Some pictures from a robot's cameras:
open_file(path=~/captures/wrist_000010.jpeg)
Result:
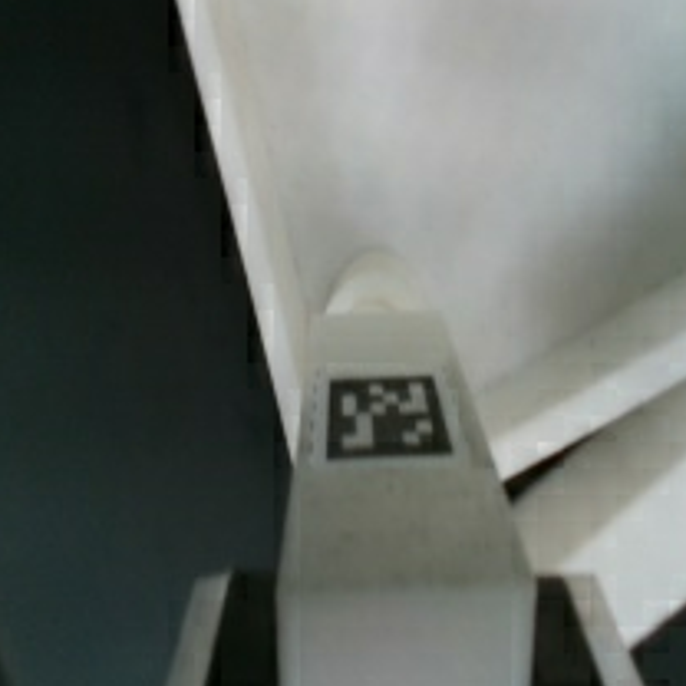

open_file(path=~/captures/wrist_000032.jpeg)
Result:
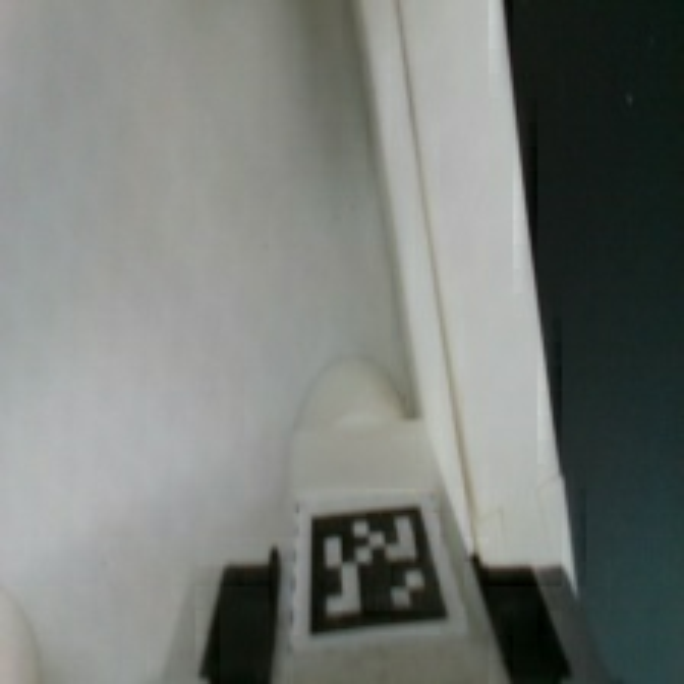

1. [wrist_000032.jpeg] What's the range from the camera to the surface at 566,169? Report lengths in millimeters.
132 mm
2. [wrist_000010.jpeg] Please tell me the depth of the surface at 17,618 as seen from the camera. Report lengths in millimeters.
194 mm
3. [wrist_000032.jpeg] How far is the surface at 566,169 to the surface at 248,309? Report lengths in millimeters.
89 mm
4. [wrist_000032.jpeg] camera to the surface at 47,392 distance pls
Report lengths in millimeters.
130 mm
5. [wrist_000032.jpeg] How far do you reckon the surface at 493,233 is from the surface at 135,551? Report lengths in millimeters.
109 mm
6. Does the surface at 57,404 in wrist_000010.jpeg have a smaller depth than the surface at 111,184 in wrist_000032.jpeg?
No
